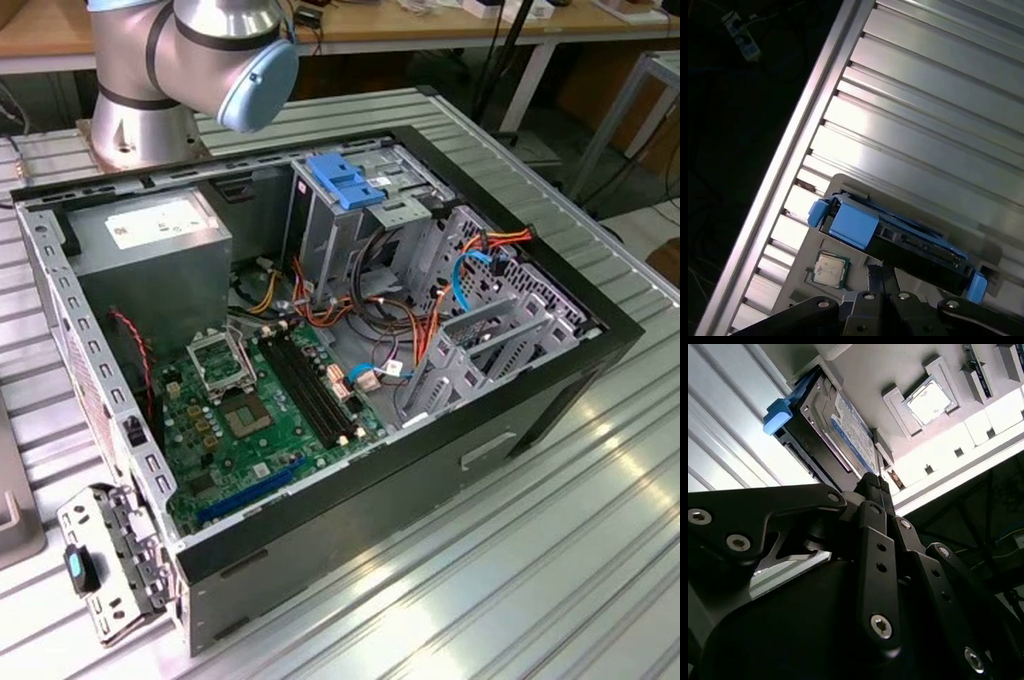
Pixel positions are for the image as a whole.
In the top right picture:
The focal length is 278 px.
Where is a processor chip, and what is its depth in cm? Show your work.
Position in the image: (830, 270)
Opposite edges: (814, 265), (846, 274)
Apparent size = √((846 − 814)² + (274 − 265)²) = 33 px
Actual size ≈ 3.7 cm
Depth = focal length × actual size ÷ apparent size = 278 × 3.7 ÷ 33 = 31.2 cm
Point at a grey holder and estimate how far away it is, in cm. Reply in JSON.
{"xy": [800, 280], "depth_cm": 32.0}
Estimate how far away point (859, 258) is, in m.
0.312
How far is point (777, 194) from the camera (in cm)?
33.8
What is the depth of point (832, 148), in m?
0.337
